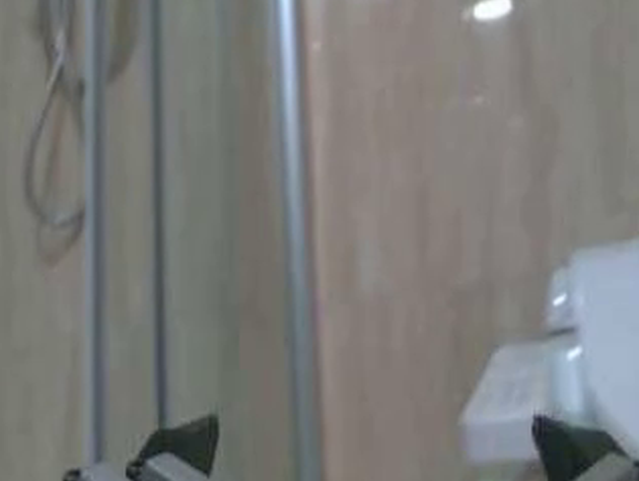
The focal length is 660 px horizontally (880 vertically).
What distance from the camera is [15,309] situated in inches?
44.55

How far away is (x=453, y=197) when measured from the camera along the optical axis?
0.970 metres

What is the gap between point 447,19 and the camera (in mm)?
994

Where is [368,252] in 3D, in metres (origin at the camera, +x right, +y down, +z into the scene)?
(0.075, 0.013, 1.011)

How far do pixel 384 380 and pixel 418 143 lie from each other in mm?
273

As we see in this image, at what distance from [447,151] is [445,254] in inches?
4.57

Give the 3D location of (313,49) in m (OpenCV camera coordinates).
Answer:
(-0.009, -0.233, 1.070)

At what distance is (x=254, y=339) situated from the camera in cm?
99.0

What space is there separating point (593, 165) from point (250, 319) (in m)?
0.520

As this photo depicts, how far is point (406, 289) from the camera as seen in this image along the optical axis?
986 millimetres

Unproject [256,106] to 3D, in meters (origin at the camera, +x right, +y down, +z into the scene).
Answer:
(-0.097, -0.157, 1.032)

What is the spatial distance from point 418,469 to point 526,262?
0.274 meters

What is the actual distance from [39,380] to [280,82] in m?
0.544

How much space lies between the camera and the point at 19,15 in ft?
3.890

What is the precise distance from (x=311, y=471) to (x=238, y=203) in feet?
1.062

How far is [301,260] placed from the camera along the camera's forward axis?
1.021 meters

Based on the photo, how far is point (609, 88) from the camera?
2.965ft

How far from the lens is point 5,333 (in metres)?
1.130
